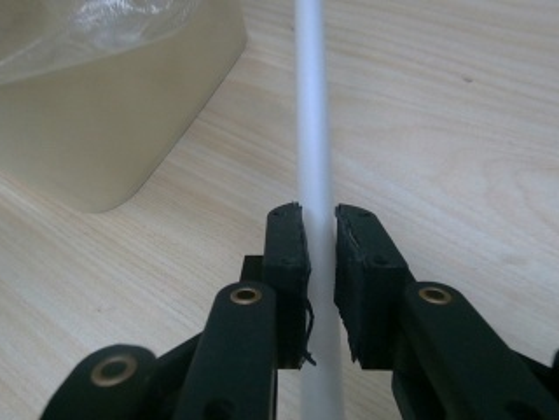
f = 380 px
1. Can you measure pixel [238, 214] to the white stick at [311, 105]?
6.9 cm.
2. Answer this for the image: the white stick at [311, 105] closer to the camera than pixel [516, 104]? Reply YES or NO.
YES.
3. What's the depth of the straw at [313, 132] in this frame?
11.4 cm.
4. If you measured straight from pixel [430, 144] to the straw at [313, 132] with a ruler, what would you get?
8.0 cm.
